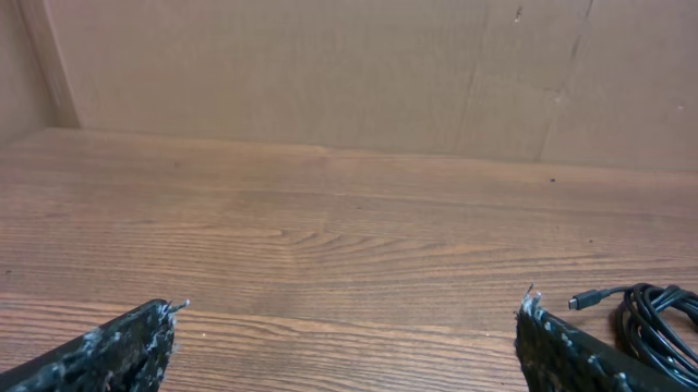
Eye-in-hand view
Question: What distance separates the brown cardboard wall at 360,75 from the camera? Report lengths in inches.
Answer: 22.2in

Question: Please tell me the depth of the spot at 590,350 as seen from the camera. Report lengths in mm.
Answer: 69mm

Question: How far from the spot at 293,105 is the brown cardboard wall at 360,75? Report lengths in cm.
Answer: 12.0cm

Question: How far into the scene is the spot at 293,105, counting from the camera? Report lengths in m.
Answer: 0.592m

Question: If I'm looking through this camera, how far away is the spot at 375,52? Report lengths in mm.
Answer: 546mm

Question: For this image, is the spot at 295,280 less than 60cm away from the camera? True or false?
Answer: True

